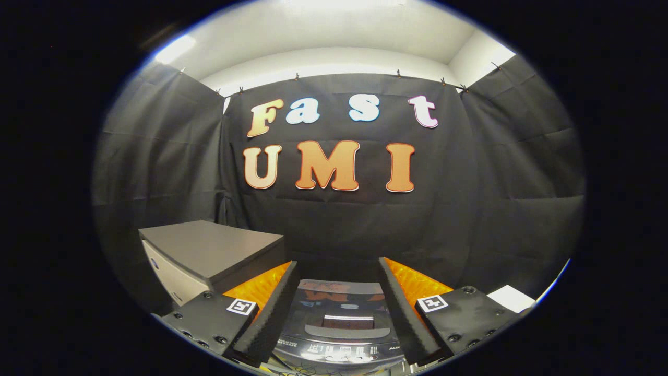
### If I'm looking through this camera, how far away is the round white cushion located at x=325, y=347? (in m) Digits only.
round white cushion not found

### Let me know the depth of the point at x=214, y=111. (in m) Digits only.
1.039

